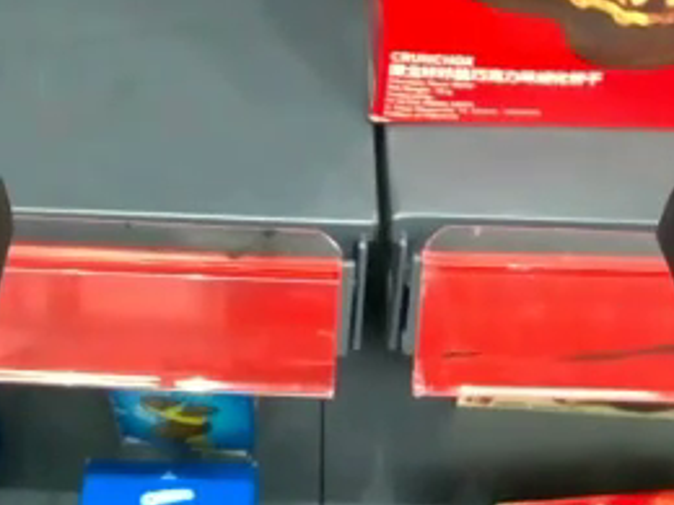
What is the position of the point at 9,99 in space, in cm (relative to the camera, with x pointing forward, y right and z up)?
(24.4, -9.7, 4.5)

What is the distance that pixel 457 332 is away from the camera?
228mm

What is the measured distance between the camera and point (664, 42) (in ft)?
0.739

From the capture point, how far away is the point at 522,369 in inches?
9.22

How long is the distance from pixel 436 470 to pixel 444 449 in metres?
0.018

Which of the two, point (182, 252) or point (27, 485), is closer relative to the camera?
point (182, 252)

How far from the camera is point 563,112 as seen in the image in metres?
0.242

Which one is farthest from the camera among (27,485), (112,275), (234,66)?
(27,485)

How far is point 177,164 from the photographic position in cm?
23.2

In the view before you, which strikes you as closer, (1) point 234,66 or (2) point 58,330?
(2) point 58,330

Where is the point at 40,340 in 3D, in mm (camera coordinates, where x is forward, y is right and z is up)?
(227, -81, -24)

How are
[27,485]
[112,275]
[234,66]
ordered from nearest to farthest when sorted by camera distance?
[112,275] < [234,66] < [27,485]

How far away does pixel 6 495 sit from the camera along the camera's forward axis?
58.8 cm

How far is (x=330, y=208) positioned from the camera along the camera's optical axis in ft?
0.747

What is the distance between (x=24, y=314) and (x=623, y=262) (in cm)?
15.7

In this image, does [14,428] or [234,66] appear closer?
[234,66]

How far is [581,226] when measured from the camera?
0.227 m

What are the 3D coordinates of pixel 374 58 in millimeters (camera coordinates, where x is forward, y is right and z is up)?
(236, 10, 54)

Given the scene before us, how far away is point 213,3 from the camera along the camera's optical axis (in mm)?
274

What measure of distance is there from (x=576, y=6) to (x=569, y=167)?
0.045m

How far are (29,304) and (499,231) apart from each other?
0.406 feet

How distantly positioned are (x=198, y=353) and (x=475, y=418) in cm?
45.5

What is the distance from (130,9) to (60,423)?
430 mm
